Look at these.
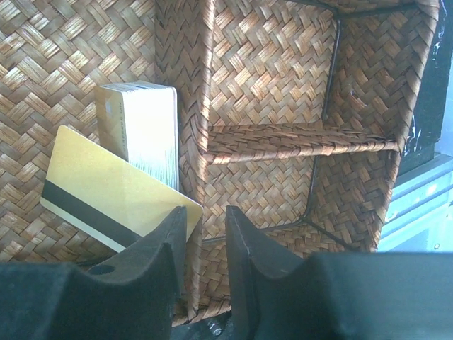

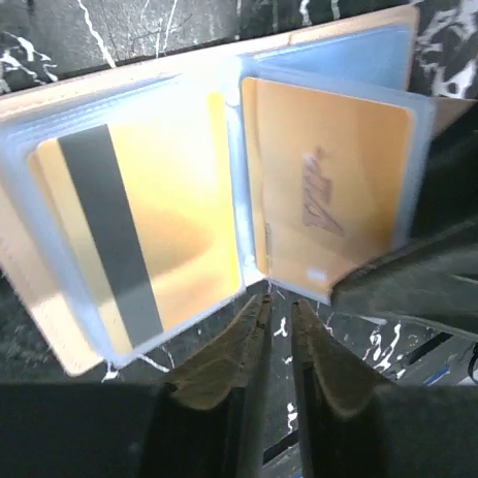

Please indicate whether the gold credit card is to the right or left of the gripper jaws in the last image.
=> right
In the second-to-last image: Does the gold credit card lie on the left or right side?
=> left
